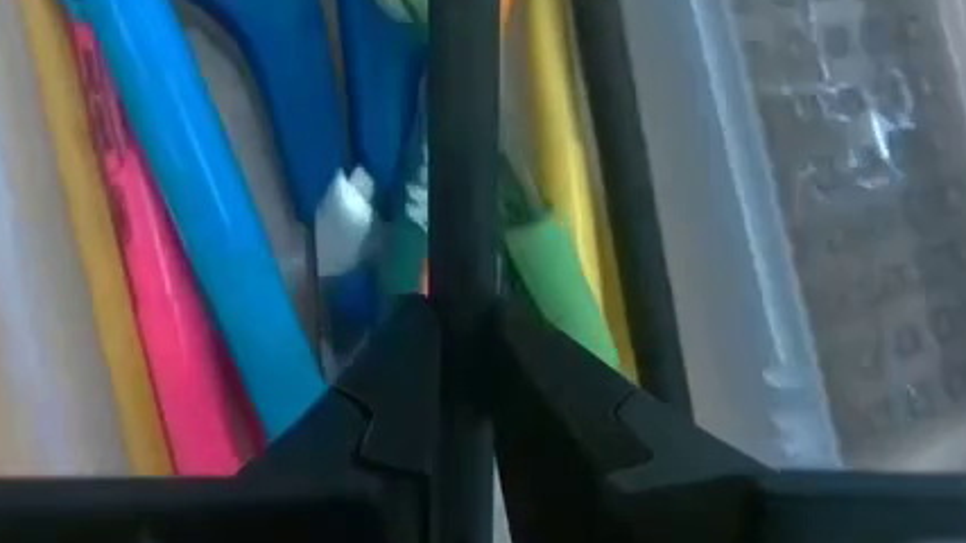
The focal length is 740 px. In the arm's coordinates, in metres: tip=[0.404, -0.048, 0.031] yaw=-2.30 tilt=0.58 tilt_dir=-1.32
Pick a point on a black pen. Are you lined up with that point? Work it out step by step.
Black pen: pixel (444, 272)
Spot straight below the gripper: (363, 315)
Gap right in the picture ≈ -0.007 m (measured in the arm's xy plane; from this camera angle, the point appears right of the landing spot)
Gap up in the picture ≈ 0.007 m
Picture right, in the arm's axes = (cos(yaw), sin(yaw)) = (cos(-2.30), sin(-2.30)) = (-0.666, -0.746)
Picture up, in the arm's axes = (-sin(yaw), cos(yaw)) = (0.746, -0.666)
Move = gap right * picture right + gap up * picture up = -0.007 * (-0.666, -0.746) + 0.007 * (0.746, -0.666) = (0.010, 0.001) m
New position = tip + move = (0.404, -0.048) + (0.010, 0.001) = (0.414, -0.047) m
Length of the move = sqrt(0.010^2 + 0.001^2) = 0.010 m
Lined up (within 0.02 m)? 0.010 < 0.02, so yes
